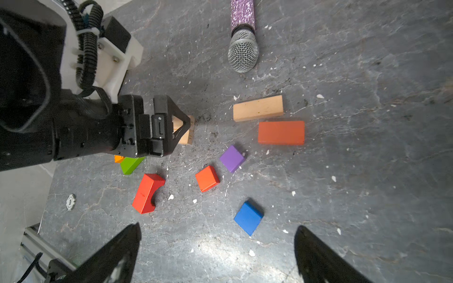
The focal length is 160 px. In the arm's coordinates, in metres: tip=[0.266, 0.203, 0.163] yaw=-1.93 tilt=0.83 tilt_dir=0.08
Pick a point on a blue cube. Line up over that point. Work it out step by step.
Blue cube: pixel (249, 217)
Going straight down, the gripper lands at: (261, 205)
Error right in the image ≈ -0.014 m
Error up in the image ≈ -0.014 m
Image right, in the arm's axes = (cos(yaw), sin(yaw)) = (cos(-1.93), sin(-1.93)) = (-0.352, -0.936)
Image up, in the arm's axes = (-sin(yaw), cos(yaw)) = (0.936, -0.352)
Move = error right · image right + error up · image up = -0.014 · (-0.352, -0.936) + (-0.014) · (0.936, -0.352) = (-0.008, 0.018) m
New position = tip + move = (0.266, 0.203) + (-0.008, 0.018) = (0.258, 0.221) m
Length of the move = √((-0.008)² + 0.018²) = 0.01970 m
Lined up to begin with (within 0.02 m)? 0.01970 < 0.02, so yes
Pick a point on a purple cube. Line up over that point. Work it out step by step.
Purple cube: pixel (232, 158)
Going straight down, the gripper lands at: (261, 205)
Error right in the image ≈ -0.035 m
Error up in the image ≈ 0.064 m
Image right, in the arm's axes = (cos(yaw), sin(yaw)) = (cos(-1.93), sin(-1.93)) = (-0.352, -0.936)
Image up, in the arm's axes = (-sin(yaw), cos(yaw)) = (0.936, -0.352)
Move = error right · image right + error up · image up = -0.035 · (-0.352, -0.936) + 0.064 · (0.936, -0.352) = (0.072, 0.010) m
New position = tip + move = (0.266, 0.203) + (0.072, 0.010) = (0.338, 0.213) m
Length of the move = √(0.072² + 0.010²) = 0.073 m
Lined up to begin with (within 0.02 m)? 0.073 ≥ 0.02, so no
